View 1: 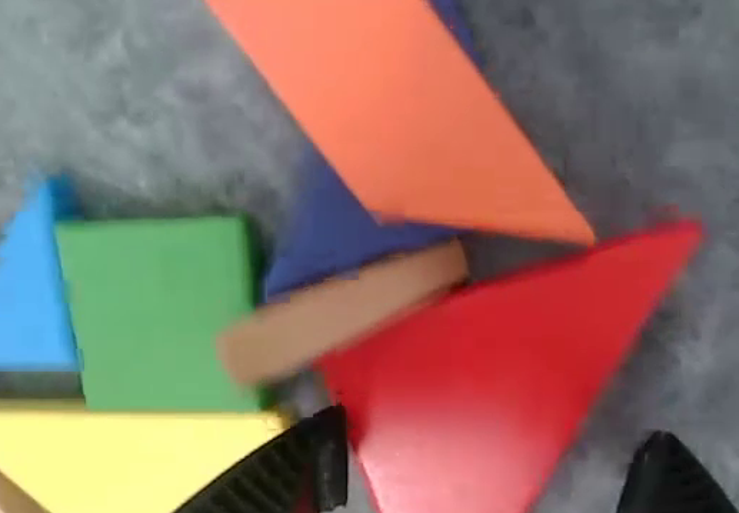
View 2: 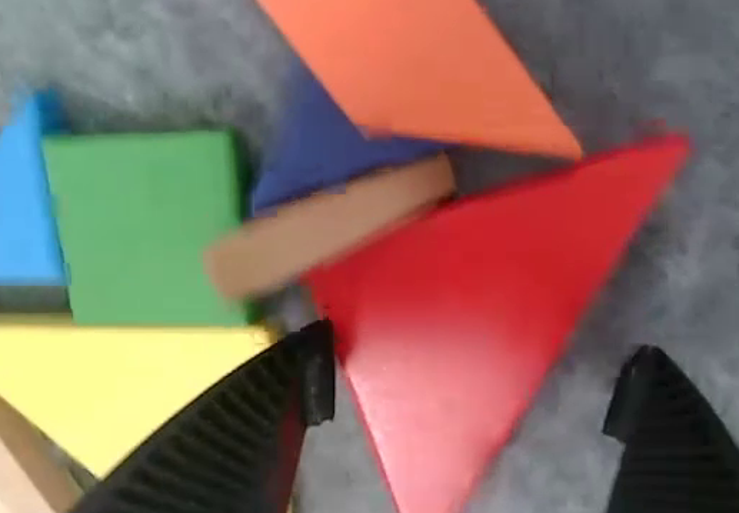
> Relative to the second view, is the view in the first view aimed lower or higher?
higher
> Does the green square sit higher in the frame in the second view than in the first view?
yes
